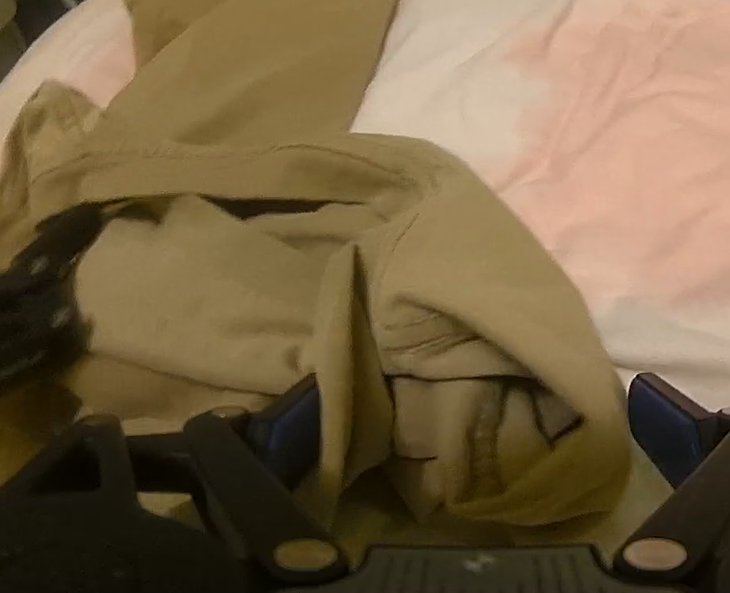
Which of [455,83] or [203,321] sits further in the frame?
[455,83]

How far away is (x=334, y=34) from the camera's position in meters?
0.31

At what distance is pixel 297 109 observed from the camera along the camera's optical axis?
0.931ft

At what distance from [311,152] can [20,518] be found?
0.450 ft

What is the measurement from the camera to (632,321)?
0.573 feet

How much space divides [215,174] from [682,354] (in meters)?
0.16

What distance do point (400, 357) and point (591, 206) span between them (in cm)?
11.1

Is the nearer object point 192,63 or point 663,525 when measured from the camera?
point 663,525

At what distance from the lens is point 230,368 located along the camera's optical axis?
16.0 centimetres

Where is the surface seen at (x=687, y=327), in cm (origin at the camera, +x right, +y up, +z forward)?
(9.9, -1.1, 16.6)

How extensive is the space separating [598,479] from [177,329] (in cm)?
12.1

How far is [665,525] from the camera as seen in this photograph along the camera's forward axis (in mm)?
61

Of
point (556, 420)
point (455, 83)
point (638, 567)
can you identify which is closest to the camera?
point (638, 567)

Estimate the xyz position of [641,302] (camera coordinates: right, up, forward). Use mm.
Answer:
(88, -3, 177)

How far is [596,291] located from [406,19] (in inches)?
8.14

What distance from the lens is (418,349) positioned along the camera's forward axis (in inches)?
5.38

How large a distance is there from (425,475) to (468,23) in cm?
24.4

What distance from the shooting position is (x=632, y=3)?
26.2 centimetres

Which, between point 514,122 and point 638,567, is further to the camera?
point 514,122

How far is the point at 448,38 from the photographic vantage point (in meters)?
0.29

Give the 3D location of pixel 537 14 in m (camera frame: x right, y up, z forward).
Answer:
(0.087, 0.148, 0.278)

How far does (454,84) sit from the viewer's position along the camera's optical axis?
265mm

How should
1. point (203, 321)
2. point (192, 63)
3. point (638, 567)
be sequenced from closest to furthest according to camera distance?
point (638, 567) < point (203, 321) < point (192, 63)
